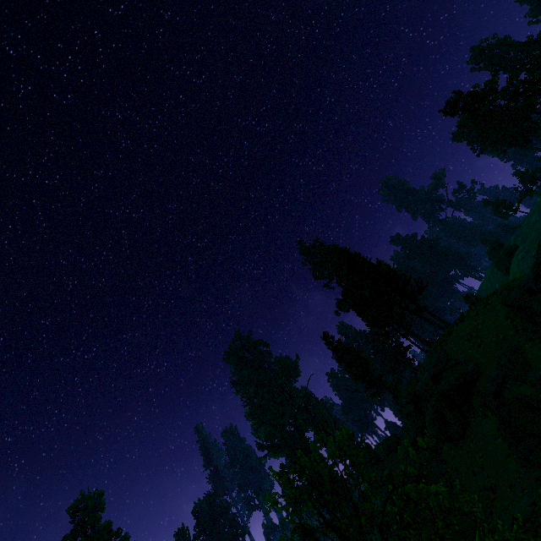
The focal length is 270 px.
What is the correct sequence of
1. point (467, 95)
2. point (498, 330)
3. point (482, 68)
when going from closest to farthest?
point (498, 330) → point (467, 95) → point (482, 68)

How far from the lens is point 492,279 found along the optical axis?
6744 cm

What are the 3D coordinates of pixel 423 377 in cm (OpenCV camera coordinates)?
(1368, 954, 2412)

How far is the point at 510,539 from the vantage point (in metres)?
6.40

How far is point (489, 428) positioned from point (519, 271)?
152ft

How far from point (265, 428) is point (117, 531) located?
44233 mm

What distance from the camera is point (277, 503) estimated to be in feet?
23.7

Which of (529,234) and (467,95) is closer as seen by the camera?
(467,95)

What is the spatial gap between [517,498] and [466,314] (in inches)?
491

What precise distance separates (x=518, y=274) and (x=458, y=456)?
4526 cm

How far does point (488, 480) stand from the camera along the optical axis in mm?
18062

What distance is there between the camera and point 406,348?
3728cm

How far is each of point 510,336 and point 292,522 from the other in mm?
18544

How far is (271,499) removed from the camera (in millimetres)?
7699

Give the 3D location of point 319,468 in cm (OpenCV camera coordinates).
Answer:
(152, 619, 845)

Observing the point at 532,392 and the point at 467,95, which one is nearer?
the point at 532,392

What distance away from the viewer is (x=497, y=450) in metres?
17.5

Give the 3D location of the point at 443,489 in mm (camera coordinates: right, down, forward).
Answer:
(4012, 5071, 6277)

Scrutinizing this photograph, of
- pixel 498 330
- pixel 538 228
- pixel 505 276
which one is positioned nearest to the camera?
pixel 498 330

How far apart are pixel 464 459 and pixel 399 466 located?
11.5 metres

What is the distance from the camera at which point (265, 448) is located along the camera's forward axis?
76375mm

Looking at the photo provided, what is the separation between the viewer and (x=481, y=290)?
73438mm
